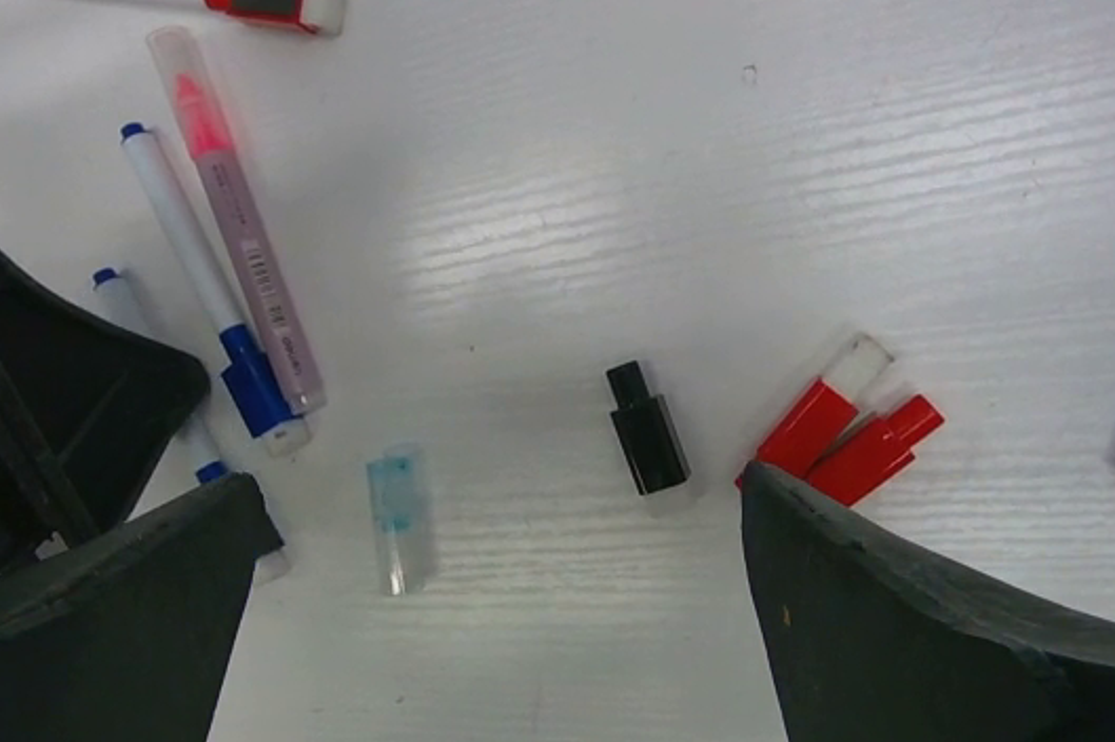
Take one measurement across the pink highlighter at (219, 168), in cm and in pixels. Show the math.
Physical size ≈ 12.1 cm
Opposite edges: (167, 27), (309, 410)
Size in the image = √((309 − 167)² + (410 − 27)²) = 408 px
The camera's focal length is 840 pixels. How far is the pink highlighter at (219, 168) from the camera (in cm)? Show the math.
Depth = focal length × physical size ÷ size in the image = 840 × 12.1 ÷ 408 = 24.9 cm
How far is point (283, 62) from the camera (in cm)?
23.9
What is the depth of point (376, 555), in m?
0.248
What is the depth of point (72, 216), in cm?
26.7
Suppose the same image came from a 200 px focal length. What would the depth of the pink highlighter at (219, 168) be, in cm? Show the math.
Depth = focal length × physical size ÷ size in the image = 200 × 12.1 ÷ 408 = 5.9 cm
